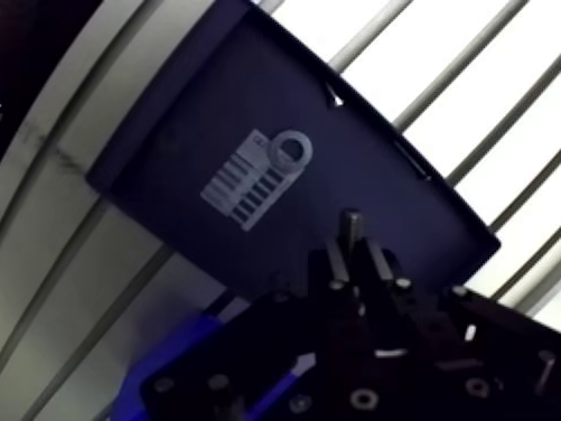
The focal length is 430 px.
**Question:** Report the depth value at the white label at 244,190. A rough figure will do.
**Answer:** 24cm

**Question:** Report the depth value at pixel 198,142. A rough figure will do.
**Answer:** 23cm

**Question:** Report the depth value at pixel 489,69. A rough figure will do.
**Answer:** 23cm

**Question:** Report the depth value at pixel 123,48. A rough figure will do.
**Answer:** 22cm

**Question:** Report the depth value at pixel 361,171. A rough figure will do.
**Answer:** 24cm

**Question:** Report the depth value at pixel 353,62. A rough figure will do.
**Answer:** 22cm

